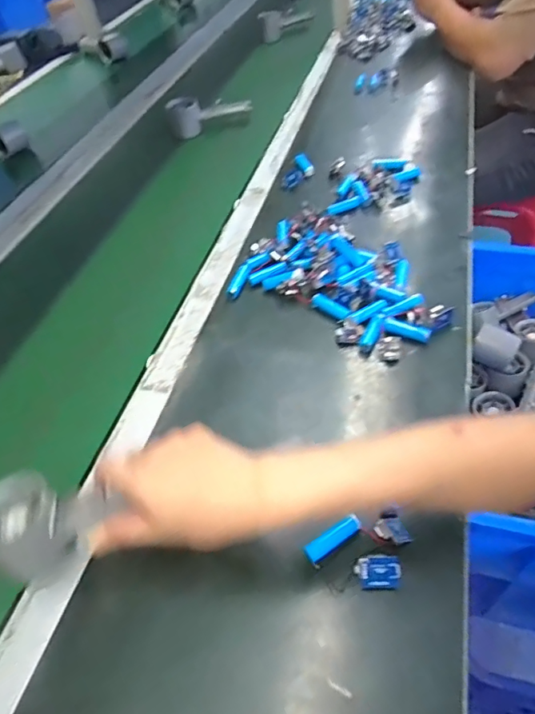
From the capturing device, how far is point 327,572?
1.288 ft

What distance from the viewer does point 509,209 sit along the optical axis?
1218mm

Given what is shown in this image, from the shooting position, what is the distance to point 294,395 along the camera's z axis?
0.54 m

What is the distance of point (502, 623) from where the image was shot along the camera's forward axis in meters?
0.73

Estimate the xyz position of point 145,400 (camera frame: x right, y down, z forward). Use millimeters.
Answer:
(-129, 46, 519)

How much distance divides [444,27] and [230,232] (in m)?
0.71

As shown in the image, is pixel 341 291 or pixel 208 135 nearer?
pixel 341 291

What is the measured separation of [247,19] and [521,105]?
0.65m

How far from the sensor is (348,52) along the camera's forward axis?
1049mm

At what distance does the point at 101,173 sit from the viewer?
828mm

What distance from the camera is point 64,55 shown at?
49.88 inches

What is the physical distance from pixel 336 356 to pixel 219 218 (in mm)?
306

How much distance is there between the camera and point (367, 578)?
14.95 inches

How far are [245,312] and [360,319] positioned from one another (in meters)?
0.14

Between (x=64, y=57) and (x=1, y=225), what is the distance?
77.7 centimetres

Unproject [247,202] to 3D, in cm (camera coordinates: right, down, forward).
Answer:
(-3.0, -23.4, 73.8)

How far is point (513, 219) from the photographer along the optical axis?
1.27 m

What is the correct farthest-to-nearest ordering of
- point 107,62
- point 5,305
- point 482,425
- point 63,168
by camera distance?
1. point 107,62
2. point 63,168
3. point 5,305
4. point 482,425

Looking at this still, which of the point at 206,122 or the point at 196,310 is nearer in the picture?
the point at 196,310

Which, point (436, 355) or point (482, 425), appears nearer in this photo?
point (482, 425)

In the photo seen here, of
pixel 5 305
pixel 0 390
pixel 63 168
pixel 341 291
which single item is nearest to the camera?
pixel 0 390

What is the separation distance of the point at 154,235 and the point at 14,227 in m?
0.23

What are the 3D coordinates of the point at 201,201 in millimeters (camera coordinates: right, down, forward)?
(-105, -247, 772)
